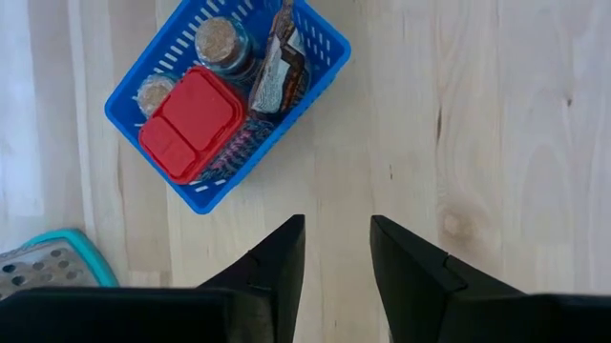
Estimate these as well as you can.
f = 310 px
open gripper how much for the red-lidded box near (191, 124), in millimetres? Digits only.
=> 65
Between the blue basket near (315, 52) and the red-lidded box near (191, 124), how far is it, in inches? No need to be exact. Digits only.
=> 4
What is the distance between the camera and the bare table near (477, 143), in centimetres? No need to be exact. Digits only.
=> 23
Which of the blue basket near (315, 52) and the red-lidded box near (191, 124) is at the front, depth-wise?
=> red-lidded box
